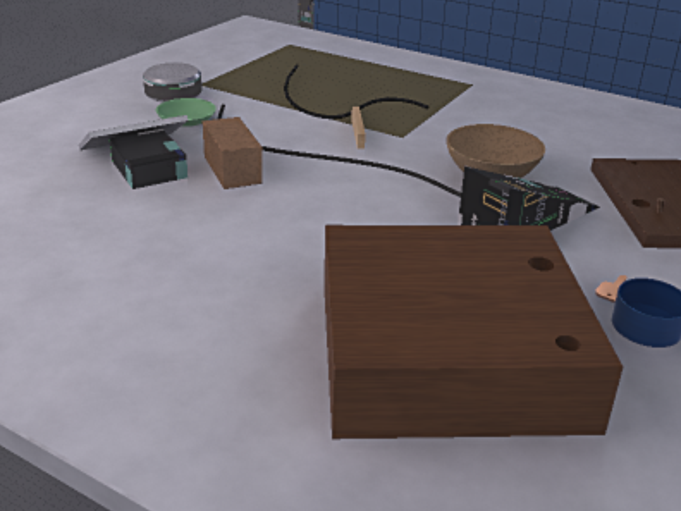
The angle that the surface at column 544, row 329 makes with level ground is 0 deg.
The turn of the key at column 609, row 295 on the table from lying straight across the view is 53 deg.
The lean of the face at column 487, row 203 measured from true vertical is 0 deg.
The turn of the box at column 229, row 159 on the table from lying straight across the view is 68 deg.
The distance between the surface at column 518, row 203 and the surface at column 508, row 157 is 8.2 inches.
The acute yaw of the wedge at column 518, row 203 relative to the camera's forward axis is 50 deg.
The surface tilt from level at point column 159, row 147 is 0 deg.
